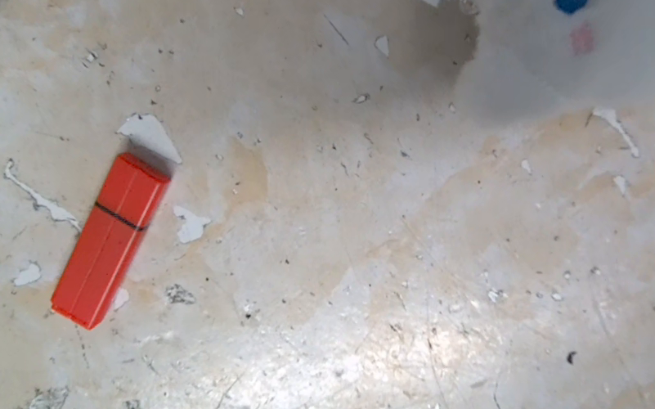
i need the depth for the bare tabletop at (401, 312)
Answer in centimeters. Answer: The picture puts the bare tabletop at (401, 312) at a depth of 18.2 cm.
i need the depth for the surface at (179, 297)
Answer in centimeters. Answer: The picture puts the surface at (179, 297) at a depth of 18.7 cm.
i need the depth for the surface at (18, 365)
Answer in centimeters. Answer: The picture puts the surface at (18, 365) at a depth of 19.8 cm.
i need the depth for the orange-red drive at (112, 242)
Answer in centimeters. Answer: The picture puts the orange-red drive at (112, 242) at a depth of 17.5 cm.
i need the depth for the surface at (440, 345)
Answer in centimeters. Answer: The picture puts the surface at (440, 345) at a depth of 18.4 cm.
